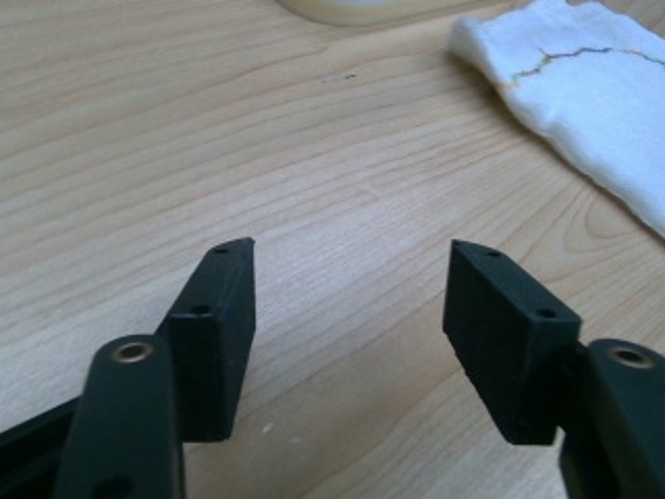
- does point 312,28 sit further than 10 centimeters away from the lens
- yes
- Tell me the distance from the camera to the towel at pixel 634,134. Use a full sentence.
- The towel at pixel 634,134 lies at roughly 19.5 centimeters from the camera.
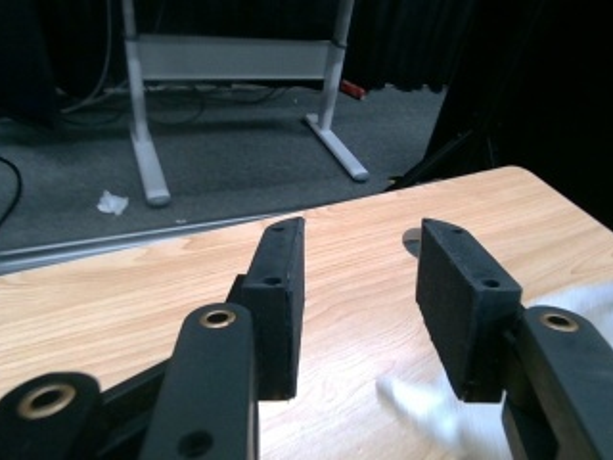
- does point 87,148 sit further than 70 centimeters away from the lens
- yes
- Tell me the distance from the camera to point 35,276. Use a full sentence.
- Point 35,276 lies at roughly 32.1 centimeters from the camera.
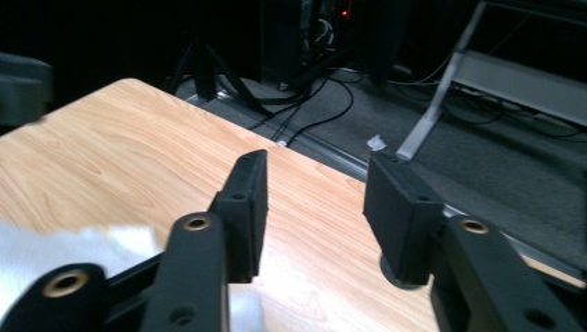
- does the towel at pixel 62,249 sit further than 53 centimeters away from the lens
- no
- Tell me the distance from the camera to point 356,42. Use a full sentence.
- Point 356,42 lies at roughly 177.8 centimeters from the camera.
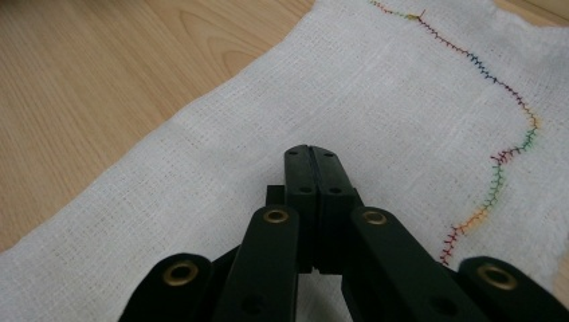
- does the cloth at pixel 375,101 sit further than 20 centimeters away from the lens
- no
- Tell me the distance from the camera to point 365,67. Use a full sentence.
- Point 365,67 lies at roughly 14.1 centimeters from the camera.
